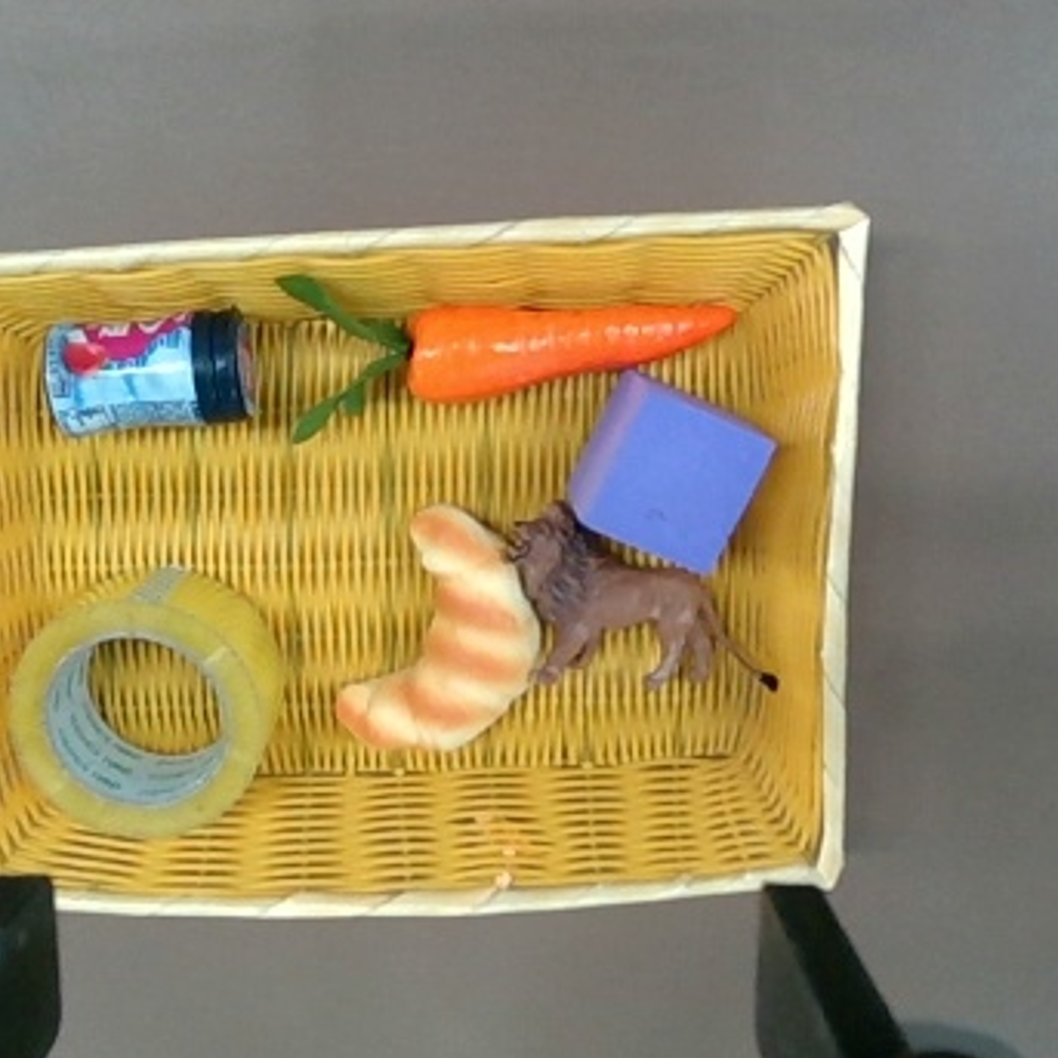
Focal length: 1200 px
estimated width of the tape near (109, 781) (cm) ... 11.7
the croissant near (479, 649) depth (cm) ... 52.3
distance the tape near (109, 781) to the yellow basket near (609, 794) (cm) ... 22.6
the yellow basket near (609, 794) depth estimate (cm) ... 55.2
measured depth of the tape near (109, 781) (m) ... 0.531
